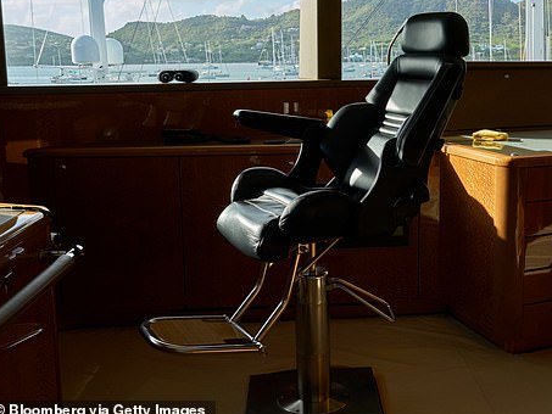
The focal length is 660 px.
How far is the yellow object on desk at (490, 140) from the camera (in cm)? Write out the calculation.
Opposite edges: (471, 137), (508, 140)
Actual span ≈ 17.5 cm
Apparent span = √((508 - 471)² + (140 - 137)²) = 37 px
Depth = focal length × actual span / apparent span = 660 × 17.5 / 37 = 312.2 cm
